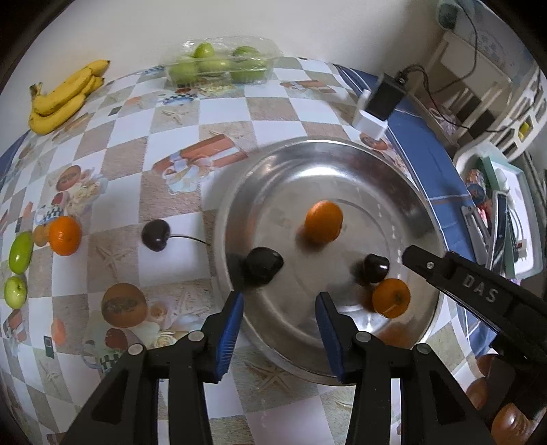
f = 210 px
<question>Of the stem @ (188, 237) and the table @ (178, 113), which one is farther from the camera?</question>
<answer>the table</answer>
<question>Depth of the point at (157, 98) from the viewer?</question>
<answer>~22.7 cm</answer>
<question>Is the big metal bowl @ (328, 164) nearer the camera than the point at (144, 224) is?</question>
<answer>no</answer>
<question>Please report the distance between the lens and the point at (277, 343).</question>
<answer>~13.6 cm</answer>
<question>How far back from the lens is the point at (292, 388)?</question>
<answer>~14.5 cm</answer>
